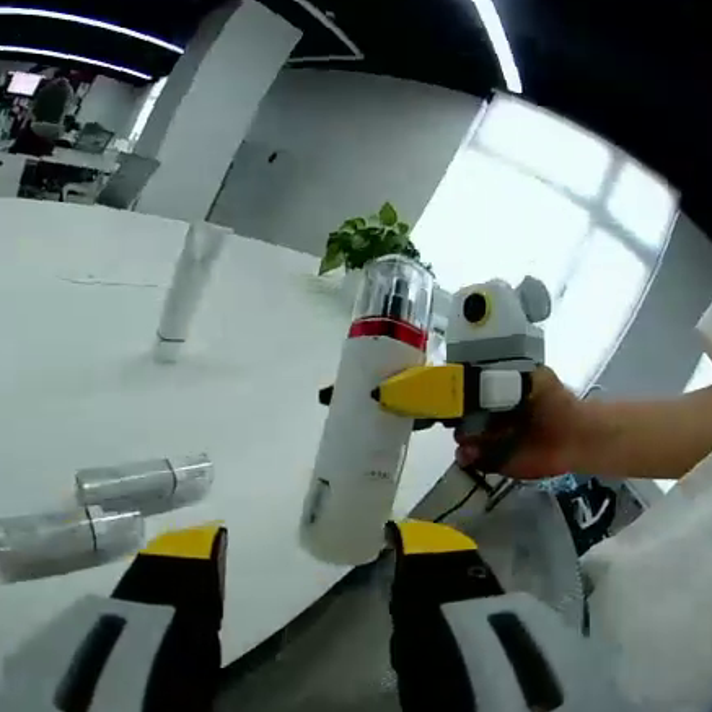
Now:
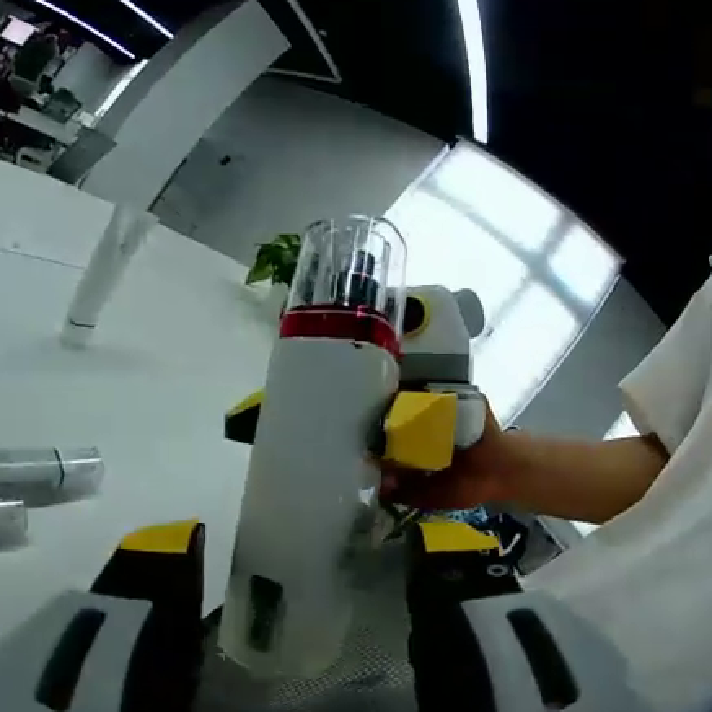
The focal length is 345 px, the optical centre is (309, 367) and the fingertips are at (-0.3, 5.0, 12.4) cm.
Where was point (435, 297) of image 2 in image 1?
[495, 290]
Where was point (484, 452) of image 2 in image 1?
[555, 420]
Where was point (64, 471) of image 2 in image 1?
[176, 479]
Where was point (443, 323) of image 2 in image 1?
[503, 311]
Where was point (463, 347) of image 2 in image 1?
[521, 328]
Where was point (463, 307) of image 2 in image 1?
[525, 296]
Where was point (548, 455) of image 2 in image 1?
[624, 416]
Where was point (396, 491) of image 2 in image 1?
[479, 460]
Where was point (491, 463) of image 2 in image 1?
[565, 431]
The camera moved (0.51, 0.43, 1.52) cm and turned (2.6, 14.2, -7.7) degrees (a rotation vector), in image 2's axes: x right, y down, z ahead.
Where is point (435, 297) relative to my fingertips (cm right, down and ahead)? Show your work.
Same point in image 1: (495, 290)
Lens distortion: too large to triangulate
Estimated depth ≈ 19.8 cm
Right of the camera ≈ 7.8 cm
Down from the camera ≈ -4.3 cm
From the fingertips = (right, down, depth) - fingertips = (7.8, -4.3, 19.8) - (-0.3, 5.0, 12.4) = (8.1, -9.3, 7.4) cm
Would the fingertips close on that exact spot? no
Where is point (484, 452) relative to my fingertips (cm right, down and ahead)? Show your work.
Same point in image 1: (555, 420)
Lens distortion: too large to triangulate
Estimated depth ≈ 20.6 cm
Right of the camera ≈ 11.8 cm
Down from the camera ≈ 5.7 cm
From the fingertips = (right, down, depth) - fingertips = (11.8, 5.7, 20.6) - (-0.3, 5.0, 12.4) = (12.1, 0.7, 8.2) cm
Would the fingertips close on that exact spot? no
